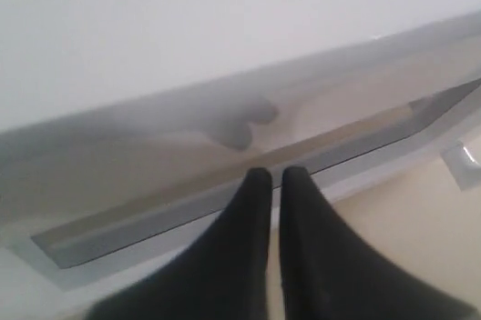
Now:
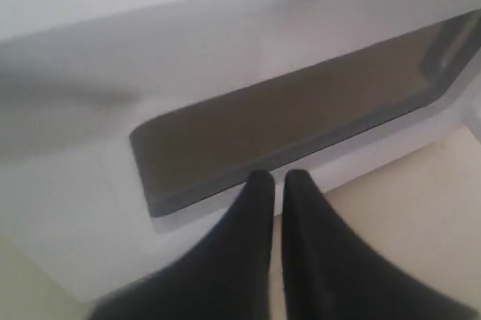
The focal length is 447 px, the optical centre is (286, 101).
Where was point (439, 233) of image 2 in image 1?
[391, 236]
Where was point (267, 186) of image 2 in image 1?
on the gripper
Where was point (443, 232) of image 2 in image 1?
[395, 234]
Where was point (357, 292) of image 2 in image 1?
on the gripper
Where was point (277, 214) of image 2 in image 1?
on the gripper
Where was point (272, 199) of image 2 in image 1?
on the gripper
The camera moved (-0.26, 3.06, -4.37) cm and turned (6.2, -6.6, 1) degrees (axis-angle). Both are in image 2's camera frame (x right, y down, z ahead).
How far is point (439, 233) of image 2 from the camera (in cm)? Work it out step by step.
In image 1: (391, 236)
Lens distortion: small
Corrected for the turn = (391, 236) rotated by (-6.2, 6.6, -1) degrees = (456, 294)
Shift in y = 294 - 233 = 61 px
Pixels from centre = 294 - 101 = 193 px
Depth = (focal length * move down - pixels from centre * move ahead) / shift = (447 * 3.06 - 193 * (-4.37)) / 61 = (1367.82 - (-843.41)) / 61 = 2211.23 / 61 = 36.2 cm
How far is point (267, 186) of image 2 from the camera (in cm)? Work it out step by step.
In image 1: it moves with the camera, so can't triangulate
Depth: about 10.9 cm
